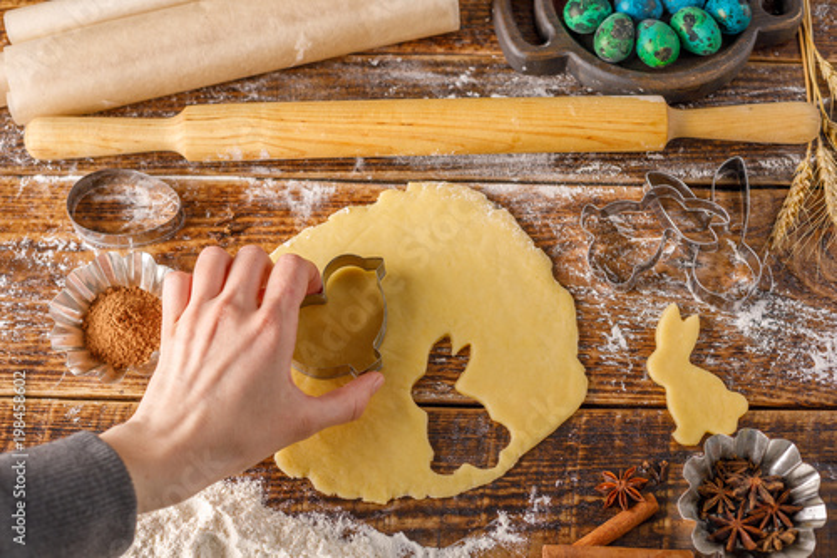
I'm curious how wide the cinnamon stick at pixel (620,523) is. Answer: 0.4 inches.
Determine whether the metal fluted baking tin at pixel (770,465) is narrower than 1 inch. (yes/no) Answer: No.
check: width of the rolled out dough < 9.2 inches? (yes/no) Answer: Yes.
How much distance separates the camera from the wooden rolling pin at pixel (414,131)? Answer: 26.7 inches.
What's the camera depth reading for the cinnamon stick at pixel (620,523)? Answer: 23.8 inches.
